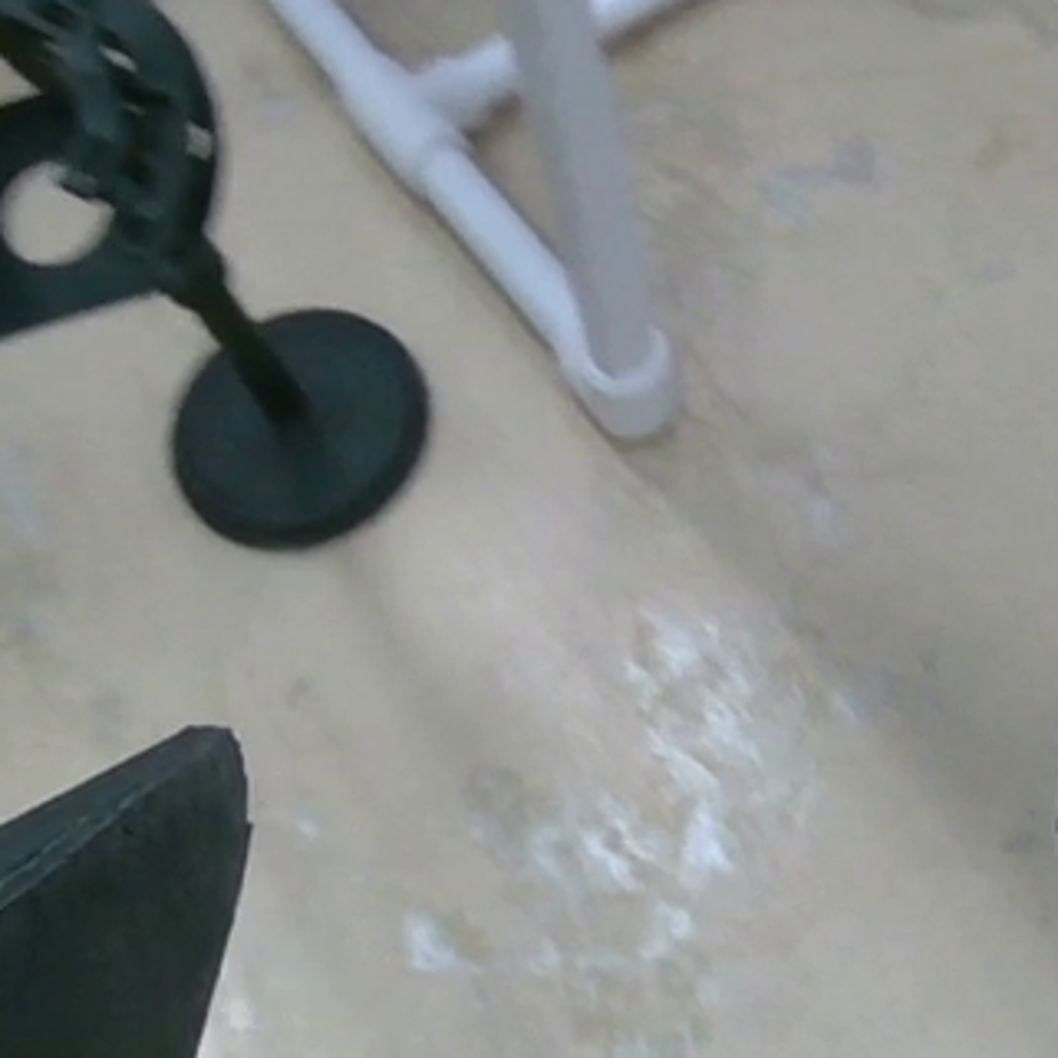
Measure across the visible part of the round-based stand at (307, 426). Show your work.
Real span ≈ 10.8 cm
Edge pixels: (191, 507), (411, 355)
Span in pixels = √((411 - 191)² + (507 - 355)²) = 267 px
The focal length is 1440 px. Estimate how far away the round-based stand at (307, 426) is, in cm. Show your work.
Distance = focal length × real span / span in pixels = 1440 × 10.8 / 267 = 58.2 cm
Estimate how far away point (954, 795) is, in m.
0.498
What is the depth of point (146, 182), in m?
0.347
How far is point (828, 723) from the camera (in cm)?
51.5
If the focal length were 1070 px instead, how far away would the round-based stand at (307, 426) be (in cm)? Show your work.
Distance = focal length × real span / span in pixels = 1070 × 10.8 / 267 = 43.3 cm
